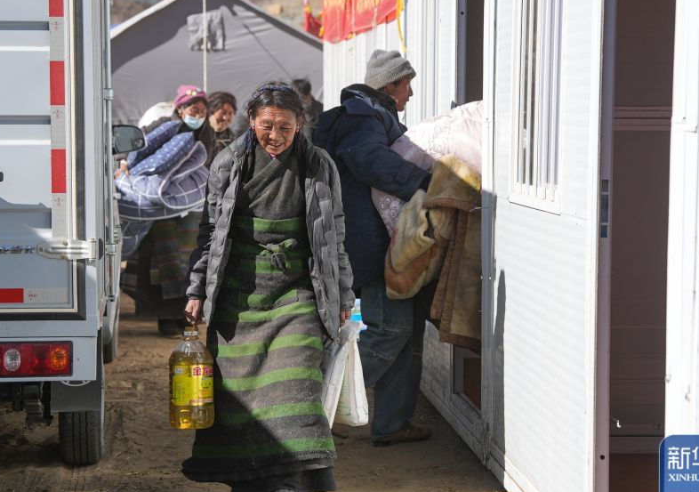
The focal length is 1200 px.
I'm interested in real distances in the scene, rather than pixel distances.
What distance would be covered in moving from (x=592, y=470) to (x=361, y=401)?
1334mm

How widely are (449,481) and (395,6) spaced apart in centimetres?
427

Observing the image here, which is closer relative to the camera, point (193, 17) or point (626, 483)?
point (626, 483)

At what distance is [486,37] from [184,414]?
2.26m

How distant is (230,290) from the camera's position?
493 centimetres

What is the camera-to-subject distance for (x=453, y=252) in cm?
590

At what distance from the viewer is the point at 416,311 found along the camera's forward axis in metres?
6.20

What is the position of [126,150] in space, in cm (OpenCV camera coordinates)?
(-123, -53, 660)

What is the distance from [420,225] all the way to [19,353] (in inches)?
78.9

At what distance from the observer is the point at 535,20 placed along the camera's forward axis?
503 centimetres

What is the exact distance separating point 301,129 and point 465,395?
223 cm

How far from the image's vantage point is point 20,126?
4.63 meters

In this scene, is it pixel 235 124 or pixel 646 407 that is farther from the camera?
pixel 235 124

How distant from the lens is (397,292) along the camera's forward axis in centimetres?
594

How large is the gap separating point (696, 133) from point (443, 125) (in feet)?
9.44

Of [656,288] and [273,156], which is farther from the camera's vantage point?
[656,288]

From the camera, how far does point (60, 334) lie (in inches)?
188

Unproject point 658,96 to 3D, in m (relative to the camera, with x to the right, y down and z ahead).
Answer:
(1.56, -0.75, 6.09)

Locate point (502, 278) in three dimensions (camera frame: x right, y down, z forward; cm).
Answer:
(69, 15, 542)

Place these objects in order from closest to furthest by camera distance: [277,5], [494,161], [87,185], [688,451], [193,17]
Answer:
[688,451] < [87,185] < [494,161] < [193,17] < [277,5]

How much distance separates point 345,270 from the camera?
5039 mm

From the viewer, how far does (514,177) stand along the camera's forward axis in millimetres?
5228

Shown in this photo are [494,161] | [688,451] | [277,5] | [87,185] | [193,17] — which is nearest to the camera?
[688,451]
